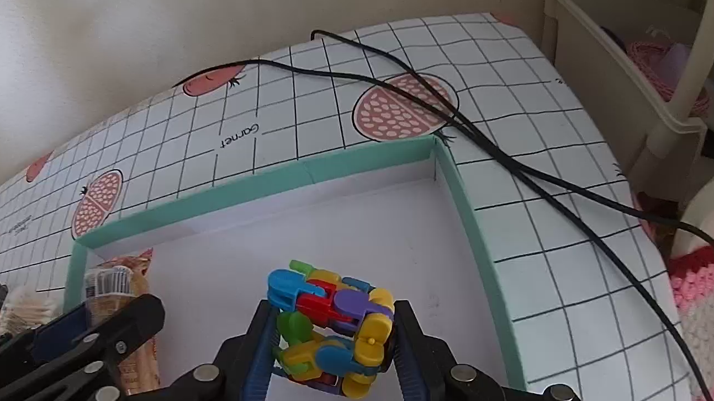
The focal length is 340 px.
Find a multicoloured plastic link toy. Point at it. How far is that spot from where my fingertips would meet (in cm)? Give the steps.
Where the fingertips would meet: at (333, 312), depth ~ 12.9 cm
Multicoloured plastic link toy: at (344, 365), depth ~ 9.8 cm
Ahead = object depth - fingertip depth = 9.8 - 12.9 = -3.1 cm
Right of the fingertips ~ 0.3 cm
Down from the fingertips ~ 0.9 cm
Total distance = sqrt(ahead**2 + right**2 + down**2) = sqrt((-3.1)**2 + 0.3**2 + 0.9**2) = 3.2 cm
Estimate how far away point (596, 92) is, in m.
0.230
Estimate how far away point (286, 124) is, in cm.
22.0
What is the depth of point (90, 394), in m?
0.068
